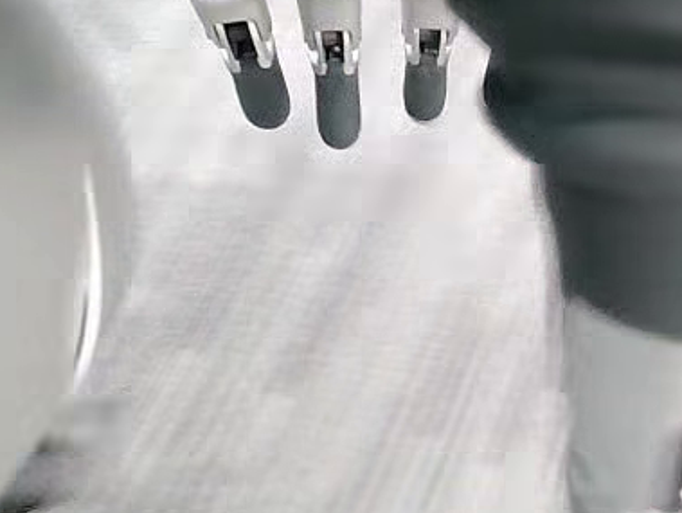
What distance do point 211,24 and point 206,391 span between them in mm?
453

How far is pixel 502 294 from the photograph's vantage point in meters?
0.69

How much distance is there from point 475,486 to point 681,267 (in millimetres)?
675

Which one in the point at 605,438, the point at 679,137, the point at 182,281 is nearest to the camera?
the point at 679,137

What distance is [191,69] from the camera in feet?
1.80

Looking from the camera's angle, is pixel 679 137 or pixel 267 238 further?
pixel 267 238

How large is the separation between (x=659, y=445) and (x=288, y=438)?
1.773 feet

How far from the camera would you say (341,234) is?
606mm

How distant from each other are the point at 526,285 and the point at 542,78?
2.244 ft

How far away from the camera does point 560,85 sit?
59mm

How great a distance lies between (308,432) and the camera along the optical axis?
587 mm

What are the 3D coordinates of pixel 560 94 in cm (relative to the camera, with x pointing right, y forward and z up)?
(2.5, 5.9, 1.9)

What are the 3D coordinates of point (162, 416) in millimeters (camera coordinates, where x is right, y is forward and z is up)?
(-164, 533, -147)

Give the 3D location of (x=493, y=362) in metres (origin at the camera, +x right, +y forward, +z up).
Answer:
(0.192, 0.680, -0.132)

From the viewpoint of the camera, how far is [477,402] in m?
0.67

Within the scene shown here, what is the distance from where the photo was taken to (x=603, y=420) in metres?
0.07

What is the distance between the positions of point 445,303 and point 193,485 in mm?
327

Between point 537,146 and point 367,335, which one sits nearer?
point 537,146

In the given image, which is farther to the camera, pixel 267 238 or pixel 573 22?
pixel 267 238

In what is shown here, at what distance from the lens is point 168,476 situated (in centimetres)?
53.3

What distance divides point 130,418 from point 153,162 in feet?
0.78

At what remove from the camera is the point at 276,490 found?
57.3cm

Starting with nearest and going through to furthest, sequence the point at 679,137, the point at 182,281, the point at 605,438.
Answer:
the point at 679,137 → the point at 605,438 → the point at 182,281
